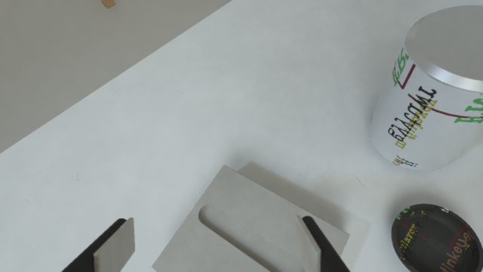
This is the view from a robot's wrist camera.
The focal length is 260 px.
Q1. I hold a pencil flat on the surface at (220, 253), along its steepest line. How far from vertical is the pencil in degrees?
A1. 90

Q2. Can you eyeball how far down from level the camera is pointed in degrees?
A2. 57

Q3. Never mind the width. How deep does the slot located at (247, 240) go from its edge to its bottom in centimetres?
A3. 0.6

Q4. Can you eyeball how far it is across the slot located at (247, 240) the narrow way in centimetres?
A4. 1.7

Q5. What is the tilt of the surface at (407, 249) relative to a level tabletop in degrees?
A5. 0

